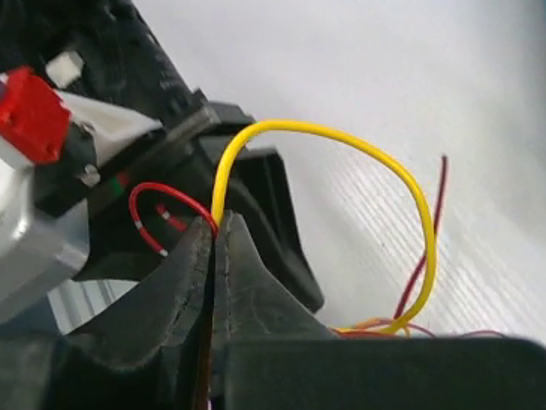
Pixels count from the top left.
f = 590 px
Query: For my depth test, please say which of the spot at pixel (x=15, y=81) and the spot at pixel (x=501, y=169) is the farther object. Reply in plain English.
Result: The spot at pixel (x=501, y=169) lies farther out.
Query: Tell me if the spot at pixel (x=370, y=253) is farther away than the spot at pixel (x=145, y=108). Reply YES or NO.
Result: YES
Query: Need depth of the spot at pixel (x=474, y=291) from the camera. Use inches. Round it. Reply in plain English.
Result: About 14in from the camera.
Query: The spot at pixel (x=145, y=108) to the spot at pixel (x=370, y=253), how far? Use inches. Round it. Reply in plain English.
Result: Close to 8in.
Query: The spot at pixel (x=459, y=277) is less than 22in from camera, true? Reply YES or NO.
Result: YES
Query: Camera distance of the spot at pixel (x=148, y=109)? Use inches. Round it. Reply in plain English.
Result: 9in from the camera.
